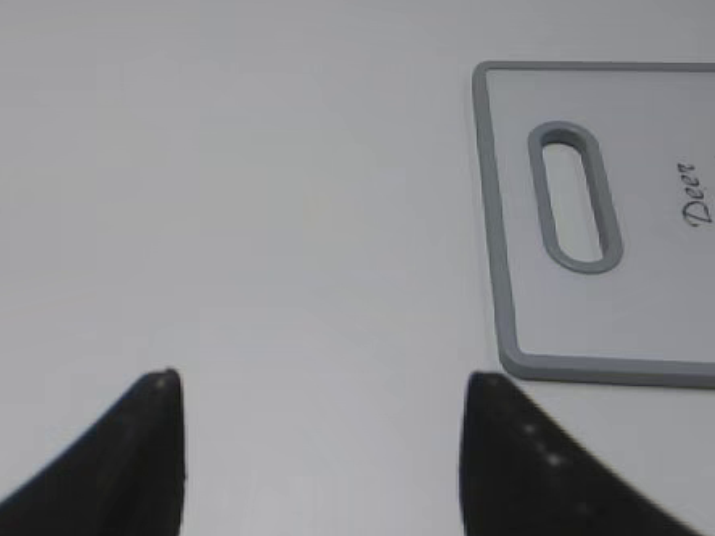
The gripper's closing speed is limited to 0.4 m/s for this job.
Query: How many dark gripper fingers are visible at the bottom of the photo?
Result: Two.
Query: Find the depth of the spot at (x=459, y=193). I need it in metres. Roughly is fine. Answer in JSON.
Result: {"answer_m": 0.46}
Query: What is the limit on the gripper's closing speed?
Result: The gripper's closing speed is limited to 0.4 m/s.
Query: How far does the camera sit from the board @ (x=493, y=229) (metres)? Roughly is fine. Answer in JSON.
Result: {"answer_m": 0.43}
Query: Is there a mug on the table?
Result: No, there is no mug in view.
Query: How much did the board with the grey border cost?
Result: Can't tell from the photo.
